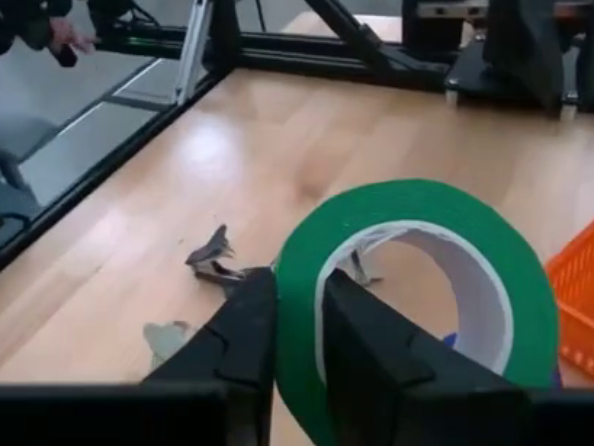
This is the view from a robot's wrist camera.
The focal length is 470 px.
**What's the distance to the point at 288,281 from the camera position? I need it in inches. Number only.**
4

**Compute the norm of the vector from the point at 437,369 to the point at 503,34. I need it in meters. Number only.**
0.29

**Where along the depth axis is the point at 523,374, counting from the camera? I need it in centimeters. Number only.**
10

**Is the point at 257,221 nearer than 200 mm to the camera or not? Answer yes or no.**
No.

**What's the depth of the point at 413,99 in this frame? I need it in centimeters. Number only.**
53

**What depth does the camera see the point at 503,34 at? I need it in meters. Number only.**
0.30

